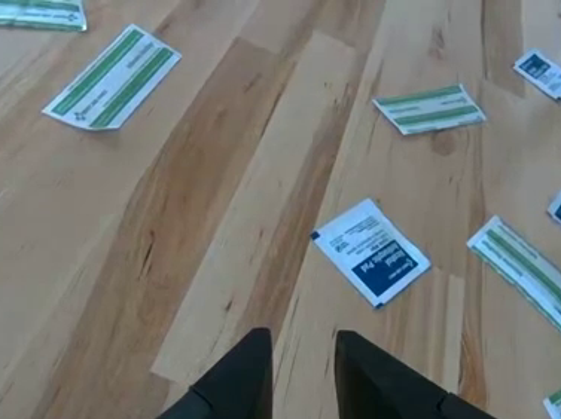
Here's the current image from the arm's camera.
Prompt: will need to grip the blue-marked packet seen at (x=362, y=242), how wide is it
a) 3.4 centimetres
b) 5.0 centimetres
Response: b

